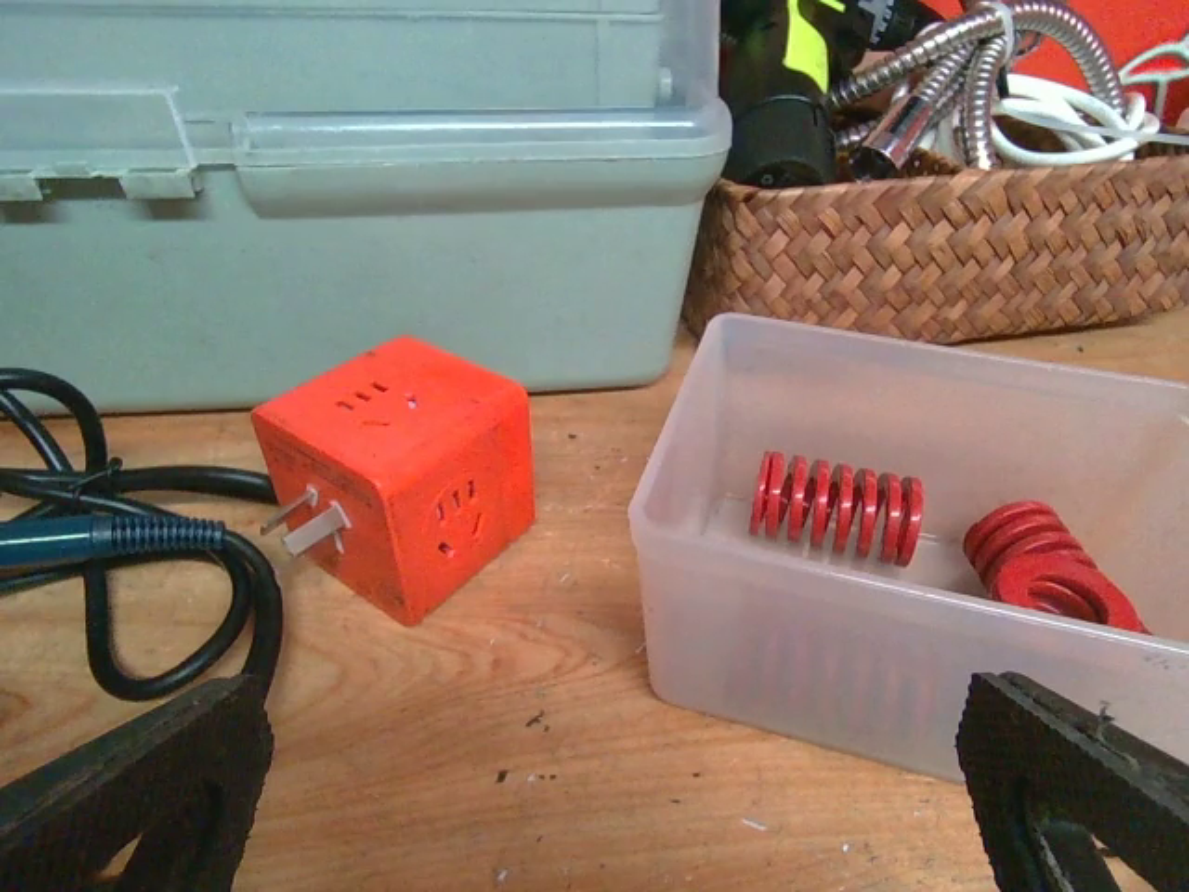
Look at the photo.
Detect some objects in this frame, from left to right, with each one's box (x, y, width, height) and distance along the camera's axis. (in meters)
1. black cable: [0, 368, 282, 333]; 0.226 m
2. gray plastic toolbox: [0, 0, 730, 411]; 0.241 m
3. red cube power adapter: [253, 338, 282, 286]; 0.194 m
4. translucent plastic bin: [630, 316, 559, 463]; 0.160 m
5. brown woven basket: [684, 143, 505, 201]; 0.321 m
6. red coil spring: [749, 452, 174, 115]; 0.228 m
7. silver metal flexible hose: [960, 35, 47, 134]; 0.330 m
8. red coil spring: [962, 502, 186, 130]; 0.210 m
9. white cable: [992, 74, 167, 91]; 0.352 m

